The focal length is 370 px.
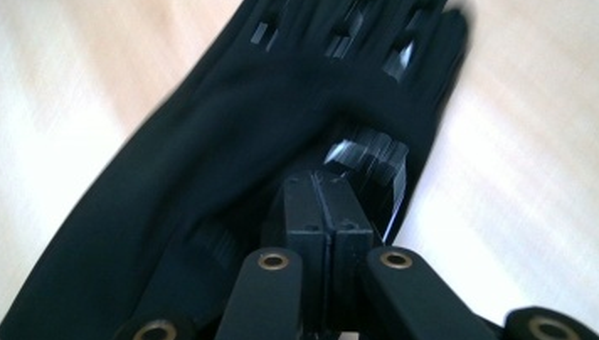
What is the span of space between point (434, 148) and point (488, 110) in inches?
1.41

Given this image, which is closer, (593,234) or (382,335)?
(382,335)

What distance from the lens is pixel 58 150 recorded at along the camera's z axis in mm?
141

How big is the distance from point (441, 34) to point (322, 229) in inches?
5.09

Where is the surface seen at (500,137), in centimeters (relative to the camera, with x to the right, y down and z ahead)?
(7.9, -1.3, 14.8)

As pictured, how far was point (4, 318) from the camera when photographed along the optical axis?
9.6 centimetres

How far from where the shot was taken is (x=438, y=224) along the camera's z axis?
0.132m

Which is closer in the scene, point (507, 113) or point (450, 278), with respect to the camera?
point (450, 278)

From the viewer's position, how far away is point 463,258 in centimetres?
12.7

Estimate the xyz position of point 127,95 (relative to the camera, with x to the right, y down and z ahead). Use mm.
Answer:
(-74, -32, 152)

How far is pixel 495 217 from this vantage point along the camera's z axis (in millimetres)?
134

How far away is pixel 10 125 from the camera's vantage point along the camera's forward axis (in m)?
0.145

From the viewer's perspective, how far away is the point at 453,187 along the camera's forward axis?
0.453 feet

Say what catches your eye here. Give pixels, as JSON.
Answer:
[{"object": "black glove", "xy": [263, 116]}]

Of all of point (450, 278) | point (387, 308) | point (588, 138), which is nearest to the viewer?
point (387, 308)

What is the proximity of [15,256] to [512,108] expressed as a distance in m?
0.198

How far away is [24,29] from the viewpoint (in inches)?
6.59
